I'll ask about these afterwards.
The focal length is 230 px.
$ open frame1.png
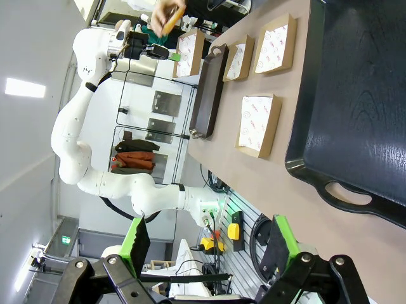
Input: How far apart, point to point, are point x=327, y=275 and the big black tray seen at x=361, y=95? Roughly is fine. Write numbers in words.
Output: Twelve inches.
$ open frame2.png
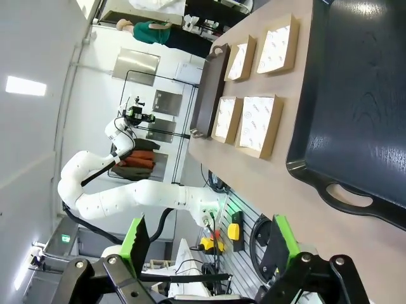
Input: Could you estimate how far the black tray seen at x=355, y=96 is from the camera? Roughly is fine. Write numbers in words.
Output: Eleven inches.
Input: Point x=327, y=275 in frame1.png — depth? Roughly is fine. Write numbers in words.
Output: Three inches.
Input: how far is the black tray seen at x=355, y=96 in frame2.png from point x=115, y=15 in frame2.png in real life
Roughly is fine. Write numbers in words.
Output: One hundred ninety-six inches.
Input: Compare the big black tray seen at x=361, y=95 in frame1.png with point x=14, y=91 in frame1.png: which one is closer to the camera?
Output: The big black tray seen at x=361, y=95 in frame1.png.
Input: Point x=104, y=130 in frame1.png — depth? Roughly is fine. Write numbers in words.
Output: One hundred fifty-nine inches.
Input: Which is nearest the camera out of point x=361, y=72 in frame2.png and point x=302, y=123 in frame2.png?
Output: Point x=361, y=72 in frame2.png.
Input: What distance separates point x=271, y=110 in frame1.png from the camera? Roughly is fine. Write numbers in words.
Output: Nineteen inches.
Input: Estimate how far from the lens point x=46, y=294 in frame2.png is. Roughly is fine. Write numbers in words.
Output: Ninety inches.
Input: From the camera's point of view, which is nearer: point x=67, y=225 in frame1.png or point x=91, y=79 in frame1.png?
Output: Point x=91, y=79 in frame1.png.
